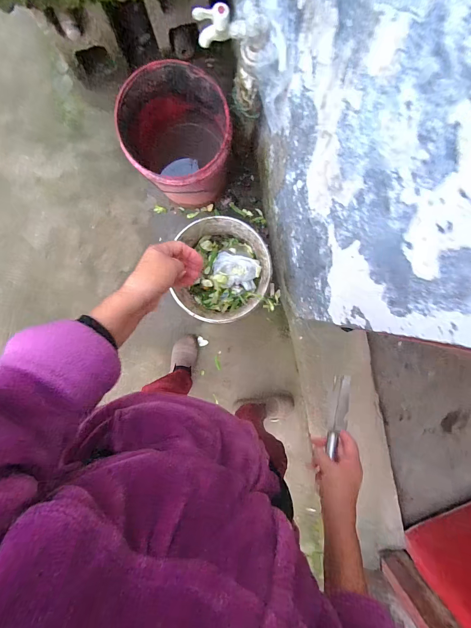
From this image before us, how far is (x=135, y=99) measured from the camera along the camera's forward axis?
85.7cm

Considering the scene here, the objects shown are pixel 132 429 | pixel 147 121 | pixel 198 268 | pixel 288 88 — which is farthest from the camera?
pixel 147 121

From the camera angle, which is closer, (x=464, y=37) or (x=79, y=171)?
(x=464, y=37)

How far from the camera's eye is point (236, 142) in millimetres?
1083

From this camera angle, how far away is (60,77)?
1123 mm

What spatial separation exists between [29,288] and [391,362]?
4.725 ft

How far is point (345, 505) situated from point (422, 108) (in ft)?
1.623

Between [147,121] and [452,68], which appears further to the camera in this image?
[147,121]

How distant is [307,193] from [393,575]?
1.240 meters

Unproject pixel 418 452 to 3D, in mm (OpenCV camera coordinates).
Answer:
(683, 518, 1156)

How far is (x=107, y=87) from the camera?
111.2 cm

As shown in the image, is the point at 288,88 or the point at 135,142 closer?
the point at 288,88

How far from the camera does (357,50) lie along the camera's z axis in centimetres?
41.7

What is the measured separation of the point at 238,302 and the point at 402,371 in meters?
0.678

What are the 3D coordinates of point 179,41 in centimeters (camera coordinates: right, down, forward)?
(-19.2, -92.8, 105.6)

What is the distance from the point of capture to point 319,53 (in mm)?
524

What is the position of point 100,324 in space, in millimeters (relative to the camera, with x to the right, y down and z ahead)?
(-160, 13, 367)

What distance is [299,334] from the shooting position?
3.609ft

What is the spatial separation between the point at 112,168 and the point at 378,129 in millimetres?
1072

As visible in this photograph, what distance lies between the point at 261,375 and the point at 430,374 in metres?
0.645

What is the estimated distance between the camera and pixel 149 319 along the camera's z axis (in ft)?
4.071

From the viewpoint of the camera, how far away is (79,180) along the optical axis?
1.184 m

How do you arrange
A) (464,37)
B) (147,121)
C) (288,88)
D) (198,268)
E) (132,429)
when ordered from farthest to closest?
1. (147,121)
2. (288,88)
3. (198,268)
4. (132,429)
5. (464,37)
